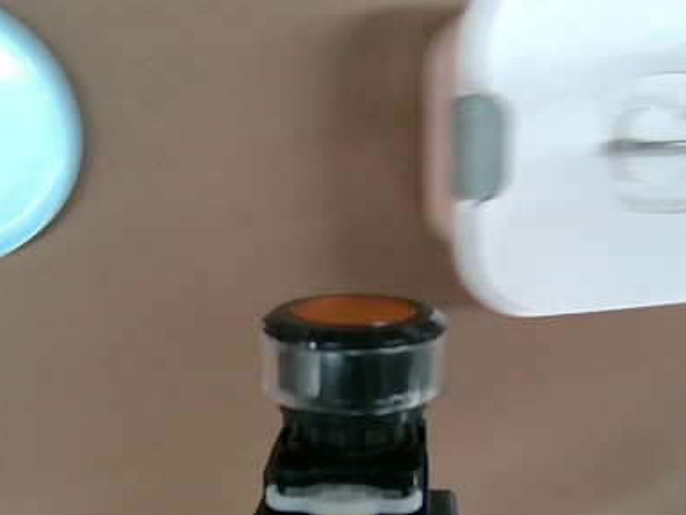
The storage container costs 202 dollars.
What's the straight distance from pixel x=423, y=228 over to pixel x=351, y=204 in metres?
0.068
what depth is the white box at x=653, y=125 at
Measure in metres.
0.460
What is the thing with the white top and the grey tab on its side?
A lidded container
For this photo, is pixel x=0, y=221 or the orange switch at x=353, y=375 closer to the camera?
orange switch at x=353, y=375
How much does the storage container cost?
The storage container costs 202 dollars.
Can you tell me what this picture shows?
A brown surface seen from above, with a white-lidded container, part of a light blue rounded object, and a black device with an orange top in front.
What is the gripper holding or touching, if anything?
A black piece with an orange top
